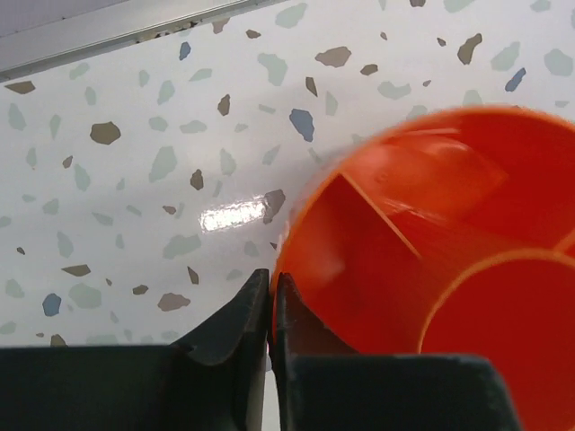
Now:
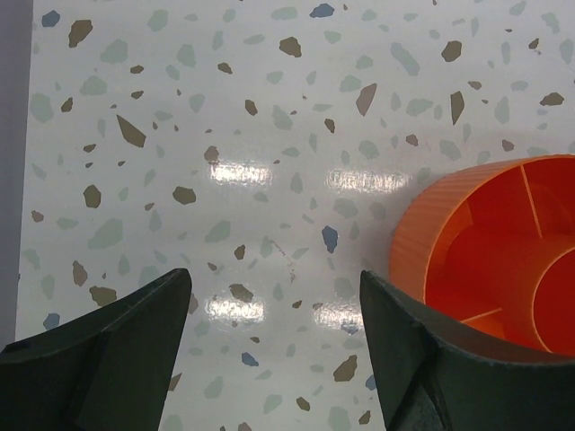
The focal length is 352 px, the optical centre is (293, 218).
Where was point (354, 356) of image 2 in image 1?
out of view
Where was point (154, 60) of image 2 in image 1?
out of view
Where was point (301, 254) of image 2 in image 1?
out of view
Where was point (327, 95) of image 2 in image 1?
out of view
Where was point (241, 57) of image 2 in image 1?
out of view
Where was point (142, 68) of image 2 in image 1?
out of view
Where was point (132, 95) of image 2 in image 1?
out of view
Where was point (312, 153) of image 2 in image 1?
out of view
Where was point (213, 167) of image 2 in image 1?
out of view
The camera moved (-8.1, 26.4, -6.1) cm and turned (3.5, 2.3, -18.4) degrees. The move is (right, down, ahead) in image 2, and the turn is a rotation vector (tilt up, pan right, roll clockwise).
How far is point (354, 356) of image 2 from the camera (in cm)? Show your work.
Match in image 1: out of view, so can't triangulate
Depth ~ 28.7 cm
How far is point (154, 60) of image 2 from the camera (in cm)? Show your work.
Match in image 1: out of view, so can't triangulate
Depth ~ 28.1 cm
